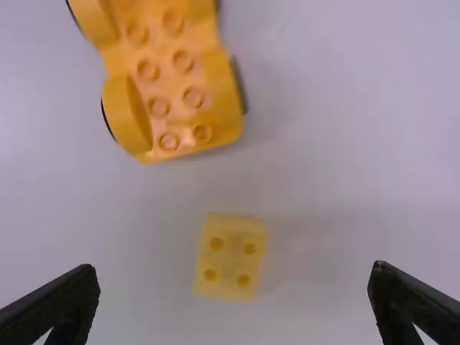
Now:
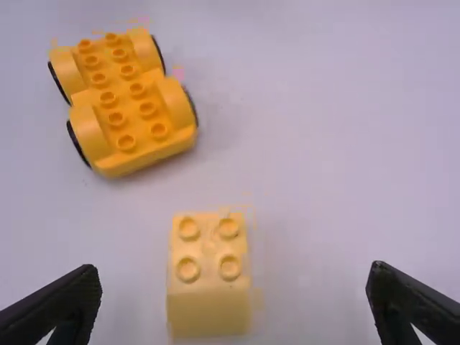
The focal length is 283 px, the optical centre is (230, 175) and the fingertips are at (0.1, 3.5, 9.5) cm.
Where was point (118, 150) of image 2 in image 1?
[156, 146]
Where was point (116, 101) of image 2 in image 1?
[155, 76]
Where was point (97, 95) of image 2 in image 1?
[132, 61]
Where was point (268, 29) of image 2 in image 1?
out of view
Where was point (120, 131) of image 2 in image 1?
[160, 120]
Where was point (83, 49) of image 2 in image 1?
out of view
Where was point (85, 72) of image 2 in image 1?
[114, 14]
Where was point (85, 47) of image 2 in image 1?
out of view
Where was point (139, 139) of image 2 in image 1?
[180, 136]
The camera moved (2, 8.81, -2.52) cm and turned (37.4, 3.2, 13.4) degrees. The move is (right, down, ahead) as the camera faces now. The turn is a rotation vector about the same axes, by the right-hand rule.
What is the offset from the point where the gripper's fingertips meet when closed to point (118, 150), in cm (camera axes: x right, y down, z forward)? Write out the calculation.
Match in image 1: (156, 146)
Lens distortion: small
With the camera's turn undone = (156, 146) rotated by (-37.4, -3.2, -13.4) degrees = (142, 375)
Disparity in y = 375 - 150 = 225 px
Pixels from centre = 375 - 175 = 200 px
Depth = (focal length × move down - pixels from centre × move ahead) / disparity = (283 × 8.81 - 200 × (-2.52)) / 225 = (2493.23 - (-504)) / 225 = 2997.23 / 225 = 13.3 cm
Right of the camera = (x - centre x) × depth / focal length = (118 - 230) × 13.3 / 283 = -5.3 cm
Down from the camera = (y - centre y) × depth / focal length = (150 - 175) × 13.3 / 283 = -1.2 cm
From the fingertips = (right, down, depth) - fingertips = (-5.3, -1.2, 13.3) - (0.1, 3.5, 9.5) = (-5.4, -4.7, 3.8) cm
Between the fingers? no
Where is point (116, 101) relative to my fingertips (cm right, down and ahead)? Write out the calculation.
Match in image 1: (155, 76)
Lens distortion: small
With the camera's turn undone = (155, 76) rotated by (-37.4, -3.2, -13.4) degrees = (137, 289)
Disparity in y = 289 - 101 = 188 px
Pixels from centre = 289 - 175 = 114 px
Depth = (focal length × move down - pixels from centre × move ahead) / disparity = (283 × 8.81 - 114 × (-2.52)) / 188 = (2493.23 - (-287.28)) / 188 = 2780.51 / 188 = 14.8 cm
Right of the camera = (x - centre x) × depth / focal length = (116 - 230) × 14.8 / 283 = -6.0 cm
Down from the camera = (y - centre y) × depth / focal length = (101 - 175) × 14.8 / 283 = -3.9 cm
From the fingertips = (right, down, depth) - fingertips = (-6.0, -3.9, 14.8) - (0.1, 3.5, 9.5) = (-6.1, -7.4, 5.3) cm
Between the fingers? no
